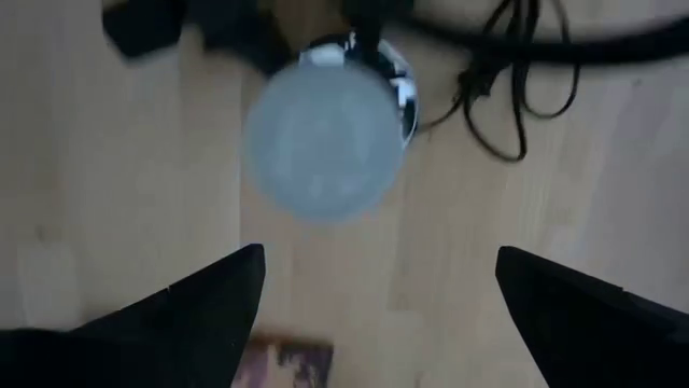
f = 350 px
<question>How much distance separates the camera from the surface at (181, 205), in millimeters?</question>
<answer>The picture puts the surface at (181, 205) at a depth of 265 millimeters.</answer>
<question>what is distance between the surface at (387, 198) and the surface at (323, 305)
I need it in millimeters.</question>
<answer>The distance from the surface at (387, 198) to the surface at (323, 305) is 105 millimeters.</answer>
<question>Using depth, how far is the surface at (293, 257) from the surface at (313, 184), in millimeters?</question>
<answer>distance from the surface at (293, 257) to the surface at (313, 184) is roughly 169 millimeters</answer>
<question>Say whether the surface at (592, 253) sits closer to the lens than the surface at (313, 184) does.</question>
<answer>no</answer>
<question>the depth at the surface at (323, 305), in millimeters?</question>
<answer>The distance between the camera and the surface at (323, 305) comes out to 295 millimeters.</answer>
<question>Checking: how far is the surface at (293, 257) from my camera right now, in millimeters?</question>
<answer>Measured from the camera, the surface at (293, 257) is 282 millimeters away.</answer>
